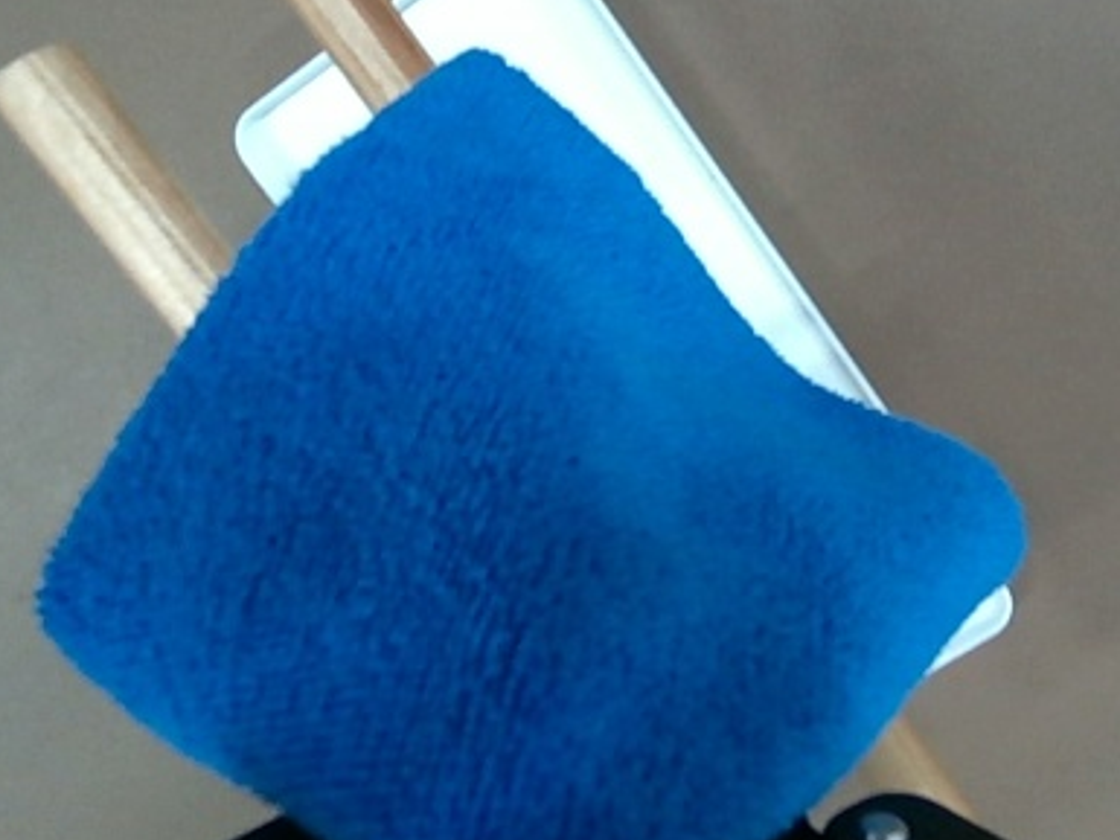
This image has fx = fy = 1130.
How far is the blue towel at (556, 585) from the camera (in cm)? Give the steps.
Actual size ≈ 6.4 cm
Edges: (214, 300), (812, 799)
Size in the image = sqrt((812 - 214)^2 + (799 - 300)^2) = 779 px
Depth = focal length * actual size / size in the image = 1130 * 6.4 / 779 = 9.3 cm
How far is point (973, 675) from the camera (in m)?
0.34
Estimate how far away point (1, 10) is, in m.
0.31
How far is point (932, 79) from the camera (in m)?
0.30
